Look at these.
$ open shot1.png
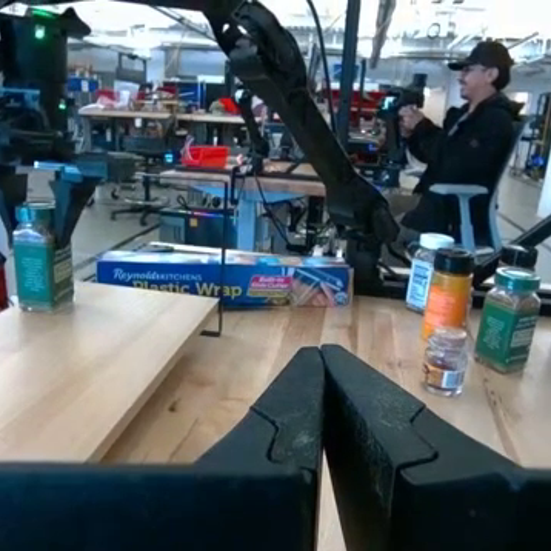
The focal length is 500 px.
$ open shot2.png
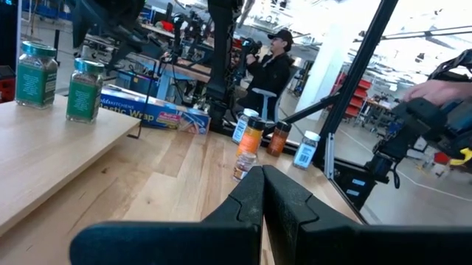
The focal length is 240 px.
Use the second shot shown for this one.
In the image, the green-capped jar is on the left.
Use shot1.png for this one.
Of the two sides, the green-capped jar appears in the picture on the right.
